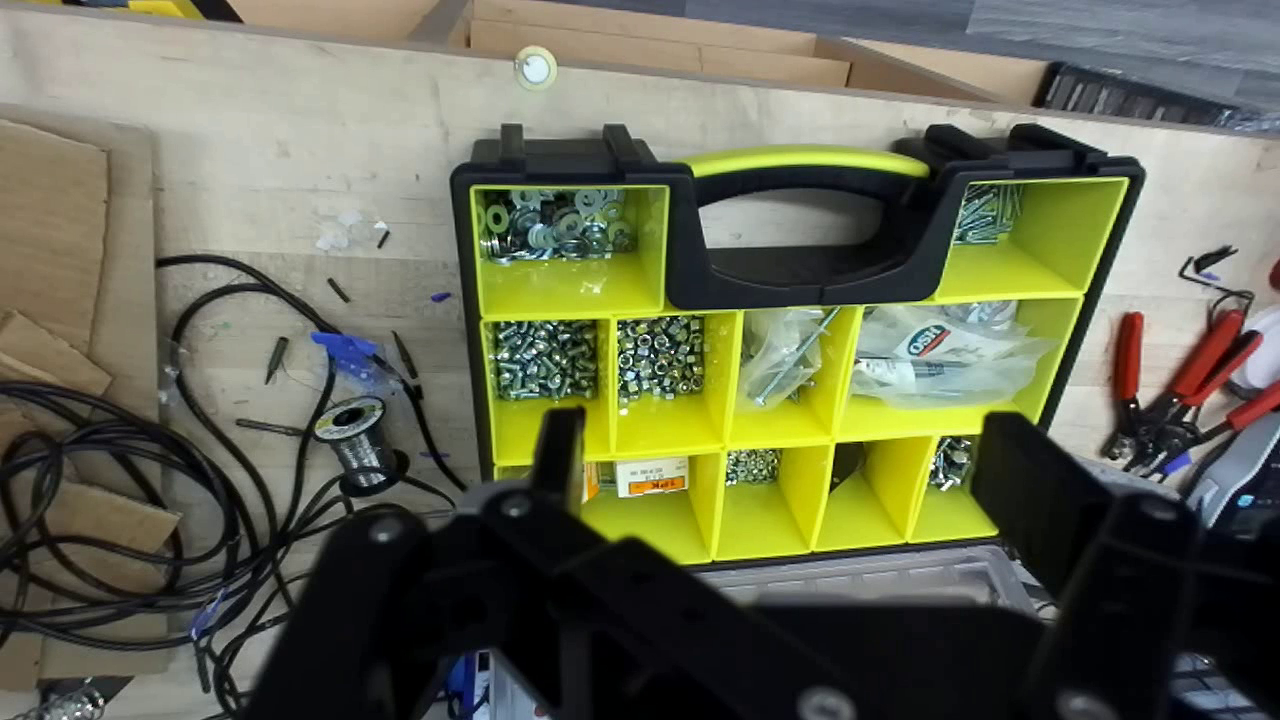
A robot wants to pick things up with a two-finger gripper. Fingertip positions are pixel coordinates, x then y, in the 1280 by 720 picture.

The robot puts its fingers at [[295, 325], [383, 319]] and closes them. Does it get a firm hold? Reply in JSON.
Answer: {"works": false, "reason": "slips"}

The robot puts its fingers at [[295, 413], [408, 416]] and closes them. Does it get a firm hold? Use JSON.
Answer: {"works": true}

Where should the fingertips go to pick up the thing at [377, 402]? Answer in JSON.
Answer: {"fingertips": [[291, 408], [412, 420]]}

